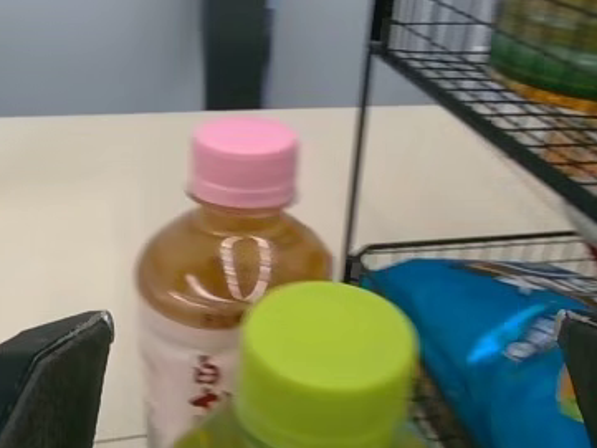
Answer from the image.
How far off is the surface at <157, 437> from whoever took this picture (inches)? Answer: I'd estimate 8.1 inches.
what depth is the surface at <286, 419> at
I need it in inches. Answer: That's 4.0 inches.
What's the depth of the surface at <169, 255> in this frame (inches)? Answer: Around 7.3 inches.
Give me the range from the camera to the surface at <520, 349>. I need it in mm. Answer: 224 millimetres.
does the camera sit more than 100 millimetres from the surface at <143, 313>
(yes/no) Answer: Yes.
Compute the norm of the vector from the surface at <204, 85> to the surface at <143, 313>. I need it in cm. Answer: approx 62.6 centimetres
